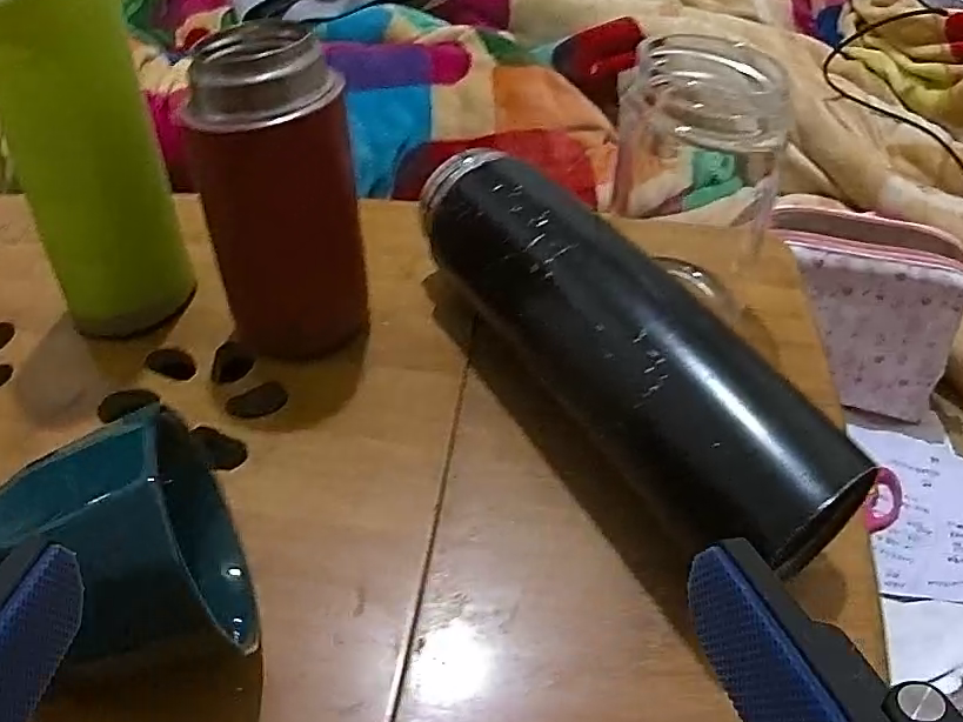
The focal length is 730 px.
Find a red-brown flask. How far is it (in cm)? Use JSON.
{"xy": [267, 128], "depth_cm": 22.3}
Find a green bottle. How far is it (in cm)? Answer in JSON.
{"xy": [45, 6], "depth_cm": 21.6}
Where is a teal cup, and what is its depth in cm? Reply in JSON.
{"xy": [131, 495], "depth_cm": 15.6}
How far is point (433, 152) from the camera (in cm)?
53.6
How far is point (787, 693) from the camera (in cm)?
7.6
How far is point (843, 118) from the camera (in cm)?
53.3
